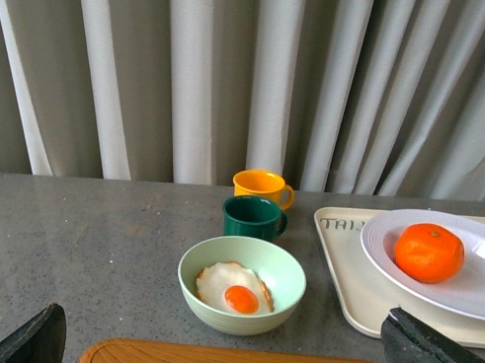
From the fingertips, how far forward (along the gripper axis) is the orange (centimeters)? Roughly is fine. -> 31 centimeters
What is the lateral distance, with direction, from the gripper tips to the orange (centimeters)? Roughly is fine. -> right 27 centimeters
